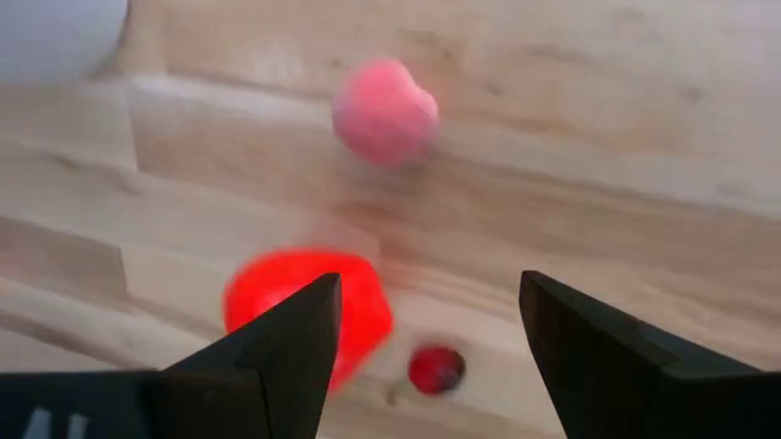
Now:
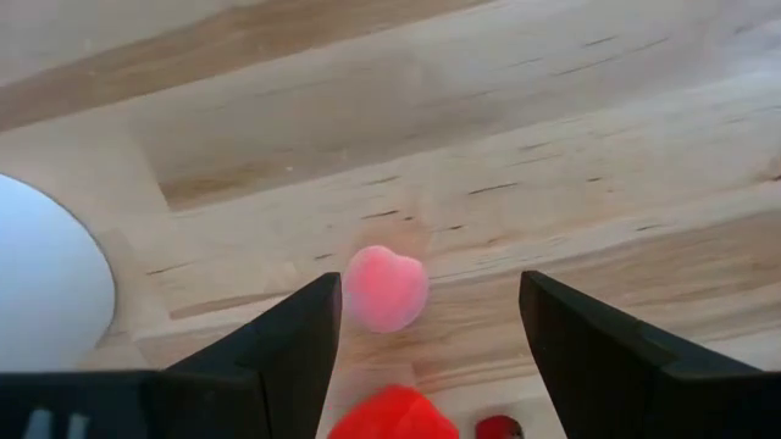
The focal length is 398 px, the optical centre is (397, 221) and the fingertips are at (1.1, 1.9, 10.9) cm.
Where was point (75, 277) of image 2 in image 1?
out of view
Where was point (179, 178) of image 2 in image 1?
out of view
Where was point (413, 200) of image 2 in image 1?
[461, 35]
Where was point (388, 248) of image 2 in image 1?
[409, 71]
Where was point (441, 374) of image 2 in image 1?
[406, 268]
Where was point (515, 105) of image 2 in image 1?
out of view
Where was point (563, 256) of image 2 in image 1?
[605, 181]
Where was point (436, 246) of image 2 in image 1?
[463, 103]
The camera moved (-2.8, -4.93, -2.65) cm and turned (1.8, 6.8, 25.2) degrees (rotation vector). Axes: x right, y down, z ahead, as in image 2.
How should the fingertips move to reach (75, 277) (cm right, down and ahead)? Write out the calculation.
Same point in image 1: out of view, so can't triangulate
Depth by eye ≈ 15.9 cm
Right of the camera ≈ -13.1 cm
Down from the camera ≈ 2.3 cm
Offset = (right, down, depth) − fingertips = (-13.1, 2.3, 15.9) − (1.1, 1.9, 10.9) = (-14.2, 0.4, 5.0) cm
Would closing now pinch that exact spot? no
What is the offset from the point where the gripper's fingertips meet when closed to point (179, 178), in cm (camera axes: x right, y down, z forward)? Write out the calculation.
Same point in image 1: out of view, so can't triangulate
Depth by eye ≈ 15.2 cm
Right of the camera = (x − centre x) × depth ÷ focal length = (179 − 397) × 15.2 ÷ 398 = -8.3 cm
Down from the camera = (y − centre y) × depth ÷ focal length = (178 − 221) × 15.2 ÷ 398 = -1.6 cm
Offset = (right, down, depth) − fingertips = (-8.3, -1.6, 15.2) − (1.1, 1.9, 10.9) = (-9.4, -3.5, 4.3) cm
Would closing now pinch that exact spot? no
